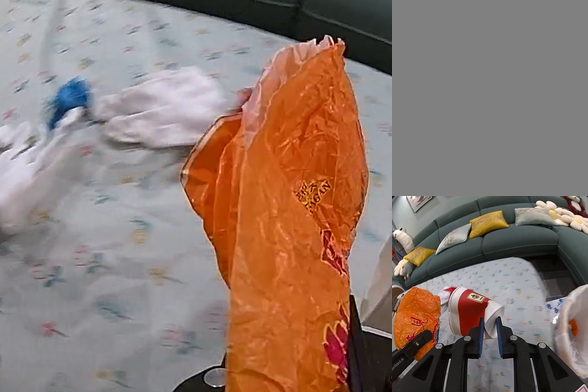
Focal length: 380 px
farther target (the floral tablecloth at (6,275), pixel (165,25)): pixel (165,25)
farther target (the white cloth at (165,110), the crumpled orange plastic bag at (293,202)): white cloth
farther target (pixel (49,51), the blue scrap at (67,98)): pixel (49,51)
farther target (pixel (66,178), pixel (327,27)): pixel (327,27)
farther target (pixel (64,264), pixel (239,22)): pixel (239,22)
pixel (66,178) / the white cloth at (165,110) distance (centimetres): 9.2
